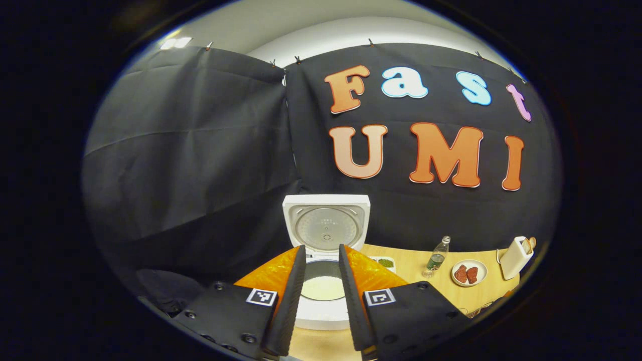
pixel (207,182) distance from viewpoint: 58 centimeters
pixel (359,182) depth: 87 centimeters
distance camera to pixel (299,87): 96 centimeters
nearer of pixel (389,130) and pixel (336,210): pixel (336,210)
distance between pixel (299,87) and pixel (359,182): 87 centimeters
